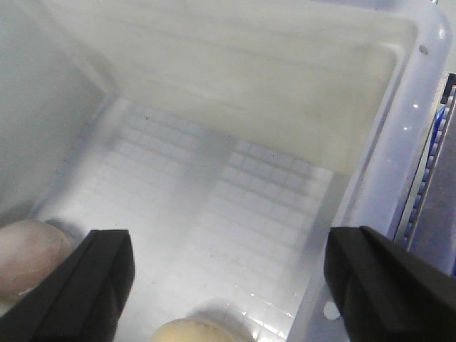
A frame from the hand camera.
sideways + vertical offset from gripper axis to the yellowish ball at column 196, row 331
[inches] Left: 0.9 inches and down: 5.8 inches
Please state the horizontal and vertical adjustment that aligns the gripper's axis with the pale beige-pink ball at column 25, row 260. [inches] Left: 7.2 inches and down: 5.2 inches
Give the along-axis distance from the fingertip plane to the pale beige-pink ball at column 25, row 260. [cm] 17.2 centimetres
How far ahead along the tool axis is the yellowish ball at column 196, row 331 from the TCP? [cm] 10.4 centimetres
